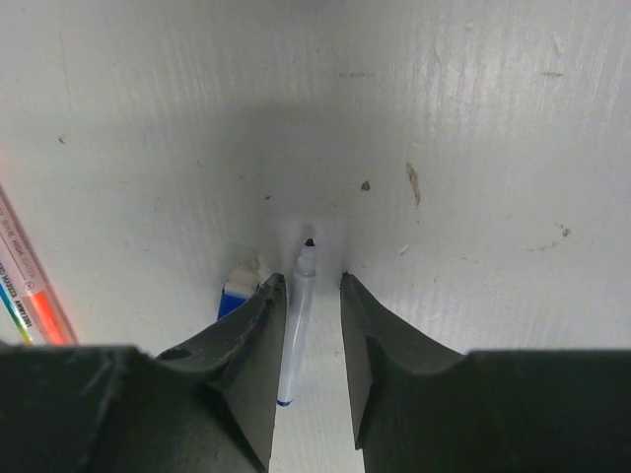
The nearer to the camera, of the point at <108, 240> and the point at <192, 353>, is the point at <192, 353>.
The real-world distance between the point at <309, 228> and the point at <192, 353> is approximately 7.5cm.
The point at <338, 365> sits 17.0cm from the camera.
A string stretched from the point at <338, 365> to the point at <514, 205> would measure 9.7cm.
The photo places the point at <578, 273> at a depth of 14.0cm.
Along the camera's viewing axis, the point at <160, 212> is 14.5cm out.
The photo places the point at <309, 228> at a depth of 14.2cm.
